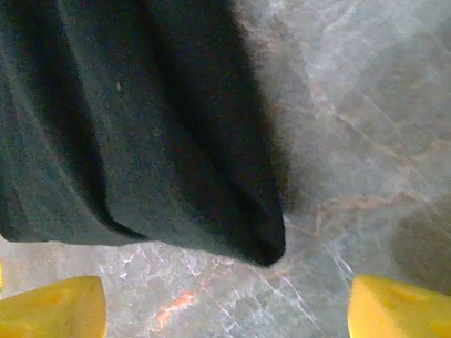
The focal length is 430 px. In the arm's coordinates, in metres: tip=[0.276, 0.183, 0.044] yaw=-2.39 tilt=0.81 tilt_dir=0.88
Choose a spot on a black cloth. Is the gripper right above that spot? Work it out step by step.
Black cloth: pixel (99, 55)
Where the gripper would land: (281, 251)
Gap right in the image ≈ -0.045 m
Gap up in the image ≈ 0.042 m
Image right, in the arm's axes = (cos(yaw), sin(yaw)) = (cos(-2.39), sin(-2.39)) = (-0.731, -0.683)
Image up, in the arm's axes = (-sin(yaw), cos(yaw)) = (0.683, -0.731)
Move = gap right × image right + gap up × image up = -0.045 × (-0.731, -0.683) + 0.042 × (0.683, -0.731) = (0.062, 0.000) m
New position = tip + move = (0.276, 0.183) + (0.062, 0.000) = (0.338, 0.183) m
Length of the move = √(0.062² + 0.000²) = 0.062 m
Lined up (within 0.02 m)? 0.062 ≥ 0.02, so no
